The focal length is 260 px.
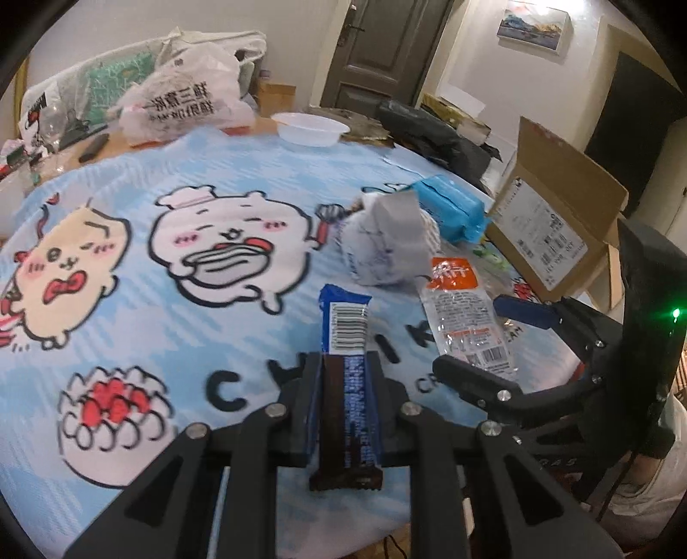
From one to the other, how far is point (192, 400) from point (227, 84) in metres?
0.446

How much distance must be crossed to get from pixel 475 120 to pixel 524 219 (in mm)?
332

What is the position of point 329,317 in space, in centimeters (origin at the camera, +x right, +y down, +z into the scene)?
(-0.6, 1.4, 13.3)

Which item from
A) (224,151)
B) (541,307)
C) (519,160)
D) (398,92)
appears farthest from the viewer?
(398,92)

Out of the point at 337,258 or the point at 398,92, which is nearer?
the point at 337,258

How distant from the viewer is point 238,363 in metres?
0.126

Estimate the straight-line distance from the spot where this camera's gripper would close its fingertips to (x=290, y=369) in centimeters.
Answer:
2.8

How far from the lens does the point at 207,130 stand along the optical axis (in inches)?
12.43

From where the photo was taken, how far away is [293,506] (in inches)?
3.32

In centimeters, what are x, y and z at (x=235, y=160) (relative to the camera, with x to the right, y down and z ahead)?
(-14.1, -17.2, 29.5)

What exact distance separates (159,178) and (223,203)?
0.362 feet

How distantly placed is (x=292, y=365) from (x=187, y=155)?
0.317 metres

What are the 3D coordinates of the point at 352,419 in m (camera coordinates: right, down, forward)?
(0.004, 0.054, 0.102)

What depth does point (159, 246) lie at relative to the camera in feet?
0.543

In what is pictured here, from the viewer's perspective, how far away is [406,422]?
0.074 metres

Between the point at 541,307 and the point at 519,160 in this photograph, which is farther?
the point at 519,160

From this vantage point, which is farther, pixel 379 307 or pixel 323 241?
pixel 323 241

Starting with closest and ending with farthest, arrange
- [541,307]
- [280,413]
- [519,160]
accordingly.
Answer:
[280,413] < [541,307] < [519,160]

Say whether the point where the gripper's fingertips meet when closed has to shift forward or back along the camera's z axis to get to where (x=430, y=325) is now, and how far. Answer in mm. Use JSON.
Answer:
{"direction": "forward", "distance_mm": 50}

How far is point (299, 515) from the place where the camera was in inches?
3.21

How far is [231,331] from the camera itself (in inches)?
5.42

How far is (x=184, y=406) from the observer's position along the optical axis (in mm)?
101

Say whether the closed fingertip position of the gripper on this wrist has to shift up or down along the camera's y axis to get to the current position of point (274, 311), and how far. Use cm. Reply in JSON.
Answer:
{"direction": "up", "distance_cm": 2.2}

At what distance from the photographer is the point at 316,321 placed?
15.8 cm

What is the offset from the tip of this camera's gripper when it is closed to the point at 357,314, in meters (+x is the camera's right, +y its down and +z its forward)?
(0.008, -0.023, 0.005)

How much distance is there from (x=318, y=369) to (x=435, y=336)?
0.101 metres

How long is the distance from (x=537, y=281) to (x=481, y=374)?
8.60 inches
